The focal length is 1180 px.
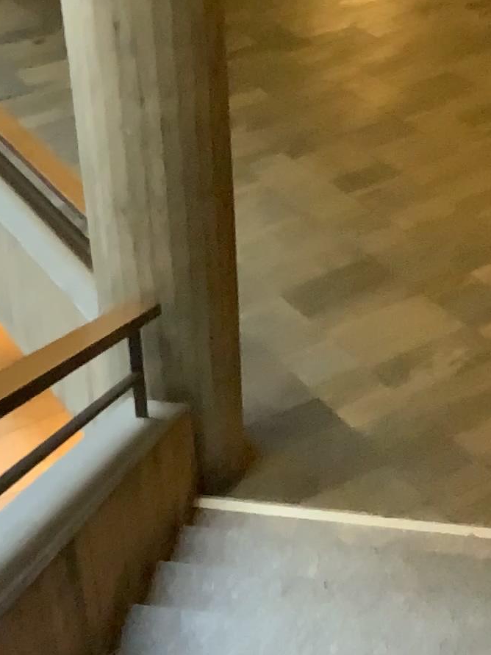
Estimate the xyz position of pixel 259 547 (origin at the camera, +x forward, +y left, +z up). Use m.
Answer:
(4.11, -0.04, -0.74)

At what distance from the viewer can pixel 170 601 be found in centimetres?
363

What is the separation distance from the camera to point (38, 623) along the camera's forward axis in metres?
2.82

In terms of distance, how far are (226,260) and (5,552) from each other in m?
1.77

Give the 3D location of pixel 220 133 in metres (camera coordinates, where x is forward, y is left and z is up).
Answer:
(4.04, 0.09, 0.67)

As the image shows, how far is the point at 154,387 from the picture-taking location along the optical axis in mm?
4320

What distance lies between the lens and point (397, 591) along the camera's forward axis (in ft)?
12.3

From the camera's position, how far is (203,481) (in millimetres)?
4619

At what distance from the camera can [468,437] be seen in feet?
16.7

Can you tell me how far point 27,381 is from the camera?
275 cm

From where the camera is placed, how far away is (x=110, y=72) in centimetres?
370

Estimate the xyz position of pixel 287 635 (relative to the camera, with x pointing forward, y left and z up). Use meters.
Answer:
(3.41, -0.11, -0.86)

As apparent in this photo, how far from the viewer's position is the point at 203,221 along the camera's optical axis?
4.11m
